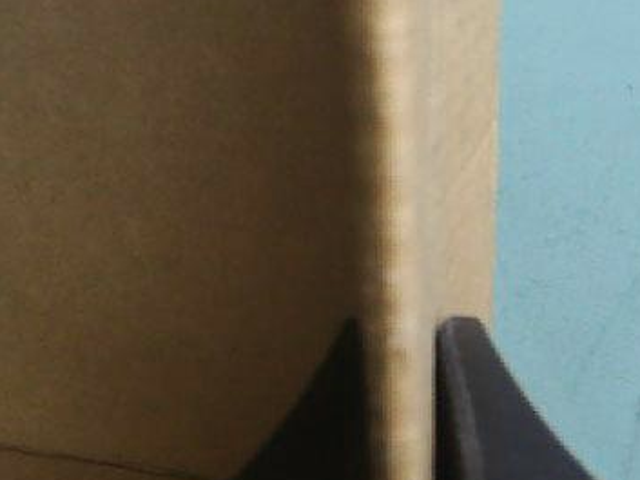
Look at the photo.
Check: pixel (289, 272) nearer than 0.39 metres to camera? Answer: yep
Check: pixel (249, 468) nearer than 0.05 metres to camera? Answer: nope
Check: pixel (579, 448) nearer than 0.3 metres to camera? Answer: nope
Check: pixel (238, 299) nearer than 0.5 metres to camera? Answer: yep
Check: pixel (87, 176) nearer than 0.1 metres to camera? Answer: nope
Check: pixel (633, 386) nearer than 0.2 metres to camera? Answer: nope
